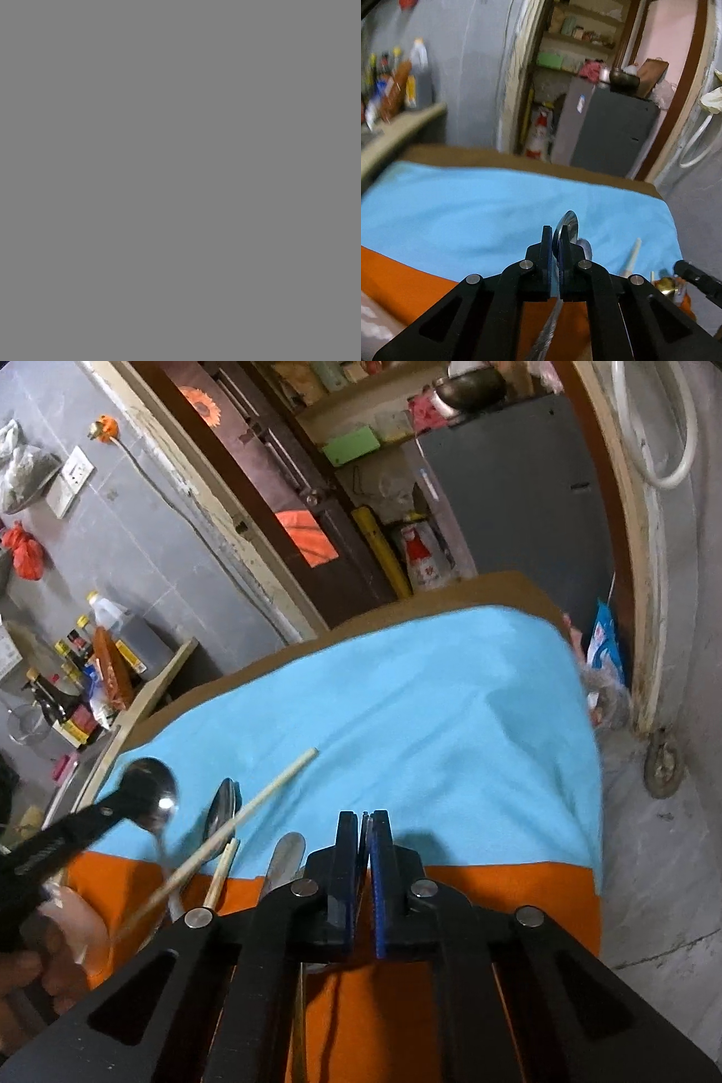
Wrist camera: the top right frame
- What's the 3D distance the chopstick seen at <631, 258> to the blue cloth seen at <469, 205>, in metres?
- 0.21 meters
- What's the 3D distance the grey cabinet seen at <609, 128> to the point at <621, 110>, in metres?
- 0.13 meters
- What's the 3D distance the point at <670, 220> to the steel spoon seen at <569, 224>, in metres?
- 0.23 meters
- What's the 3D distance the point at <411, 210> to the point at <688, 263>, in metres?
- 0.33 meters
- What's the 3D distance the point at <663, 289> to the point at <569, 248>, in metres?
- 0.17 meters
